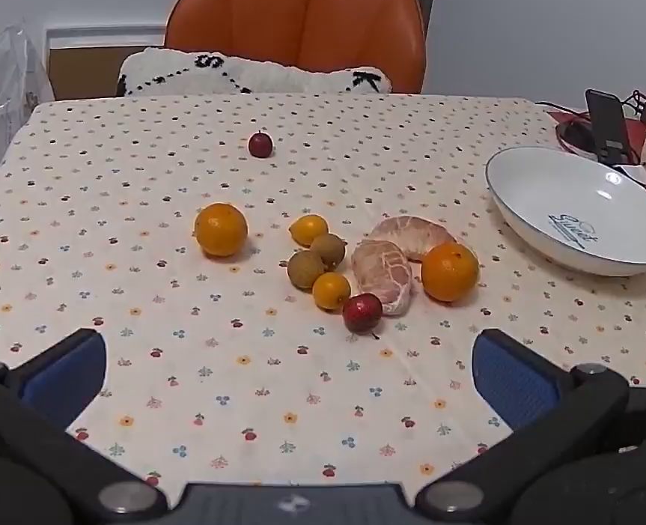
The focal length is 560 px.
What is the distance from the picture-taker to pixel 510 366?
0.127 meters

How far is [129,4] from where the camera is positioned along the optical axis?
1.584 meters

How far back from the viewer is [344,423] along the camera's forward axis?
0.299 m

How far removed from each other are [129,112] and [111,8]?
1262 millimetres

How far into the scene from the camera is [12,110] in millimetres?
1410

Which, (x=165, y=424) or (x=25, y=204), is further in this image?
(x=25, y=204)

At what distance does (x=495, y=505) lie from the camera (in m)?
0.063

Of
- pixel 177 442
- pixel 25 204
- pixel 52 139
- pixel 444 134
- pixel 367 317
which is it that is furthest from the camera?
pixel 444 134

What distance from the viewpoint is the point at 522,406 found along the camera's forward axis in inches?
4.68

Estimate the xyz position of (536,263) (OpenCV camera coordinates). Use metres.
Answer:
(0.180, 0.004, 0.448)

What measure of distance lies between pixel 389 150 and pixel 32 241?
1.208 ft

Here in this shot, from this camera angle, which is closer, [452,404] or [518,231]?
[452,404]

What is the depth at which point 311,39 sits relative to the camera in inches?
38.26

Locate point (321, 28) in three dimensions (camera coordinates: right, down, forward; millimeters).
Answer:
(0, -424, 957)

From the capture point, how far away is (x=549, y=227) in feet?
1.598

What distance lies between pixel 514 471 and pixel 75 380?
9.9 centimetres

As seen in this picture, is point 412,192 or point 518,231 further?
point 412,192

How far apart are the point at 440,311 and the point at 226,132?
0.312 metres

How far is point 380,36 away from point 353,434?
788 millimetres

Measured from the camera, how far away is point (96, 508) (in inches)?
2.34

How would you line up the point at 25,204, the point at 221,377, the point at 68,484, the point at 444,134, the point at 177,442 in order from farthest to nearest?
the point at 444,134
the point at 25,204
the point at 221,377
the point at 177,442
the point at 68,484

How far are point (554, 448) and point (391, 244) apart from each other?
337mm

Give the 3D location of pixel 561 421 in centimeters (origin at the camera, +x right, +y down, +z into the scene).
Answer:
(3.8, 2.6, 8.1)
